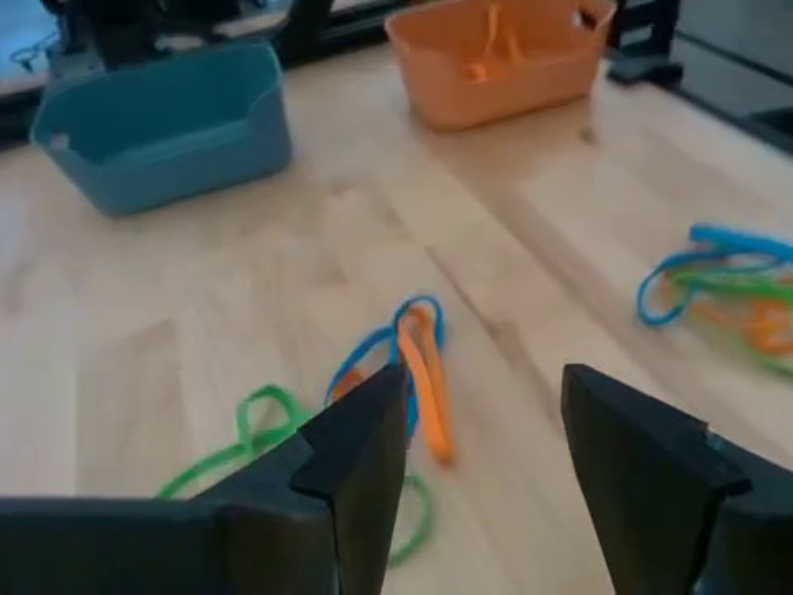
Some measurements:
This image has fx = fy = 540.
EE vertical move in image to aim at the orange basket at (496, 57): up
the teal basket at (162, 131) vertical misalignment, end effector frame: 4.0 centimeters up
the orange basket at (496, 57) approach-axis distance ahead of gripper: 39.0 centimeters
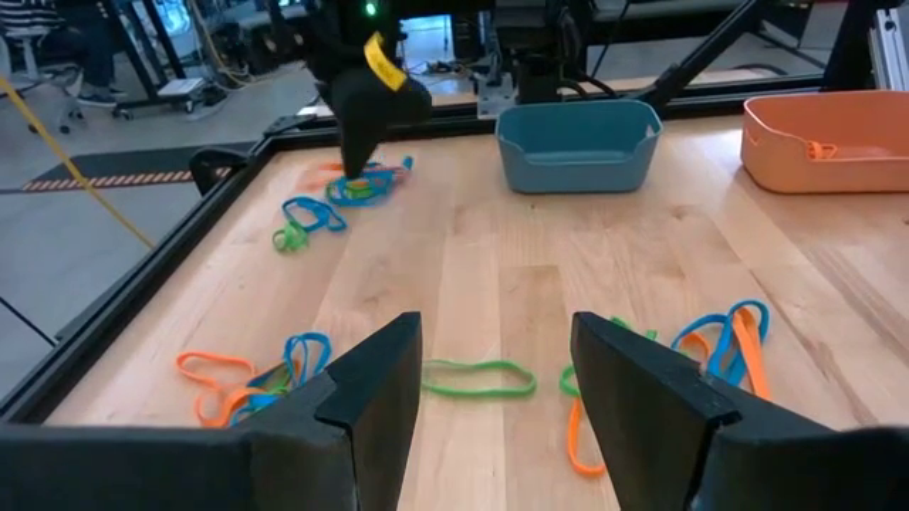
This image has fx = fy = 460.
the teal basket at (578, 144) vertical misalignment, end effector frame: 0.3 centimeters up
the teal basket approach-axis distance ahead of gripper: 42.2 centimeters
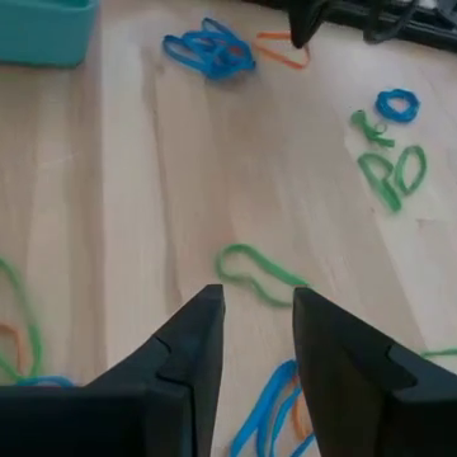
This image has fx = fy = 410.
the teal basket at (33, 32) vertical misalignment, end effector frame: 8.7 centimeters up
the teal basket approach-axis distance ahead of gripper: 23.4 centimeters
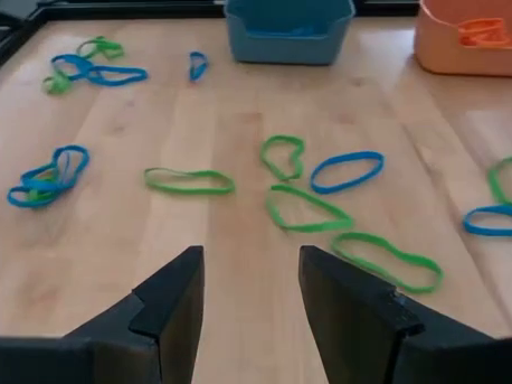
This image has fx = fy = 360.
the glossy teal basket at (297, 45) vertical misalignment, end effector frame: 8.8 centimeters up
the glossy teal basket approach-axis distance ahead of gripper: 37.7 centimeters
